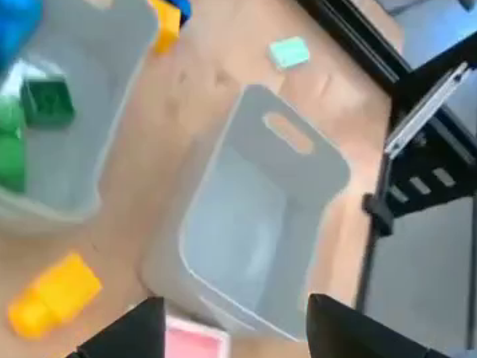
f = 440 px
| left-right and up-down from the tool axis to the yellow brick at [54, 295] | Left 101 millimetres / down 78 millimetres. |
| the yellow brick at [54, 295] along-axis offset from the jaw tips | 152 millimetres. |
